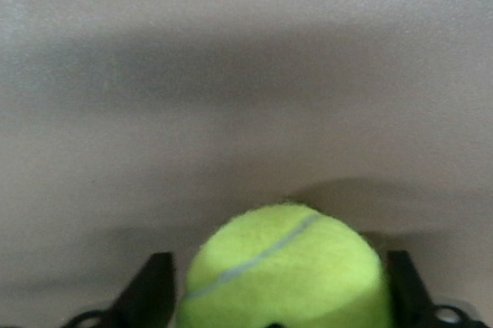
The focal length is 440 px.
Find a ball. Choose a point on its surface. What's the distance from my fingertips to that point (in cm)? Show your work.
Where the fingertips would meet: at (281, 270), depth ≈ 16.4 cm
Ball: at (286, 300), depth ≈ 11.6 cm
Forward = object depth − fingertip depth = 11.6 − 16.4 = -4.8 cm
Right of the fingertips ≈ 0.5 cm
Down from the fingertips ≈ -0.9 cm
Total distance = √(forward² + right² + down²) = √((-4.8)² + 0.5² + (-0.9)²) = 4.9 cm
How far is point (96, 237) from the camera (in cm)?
17.1
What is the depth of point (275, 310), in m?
0.12
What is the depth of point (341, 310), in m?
0.12
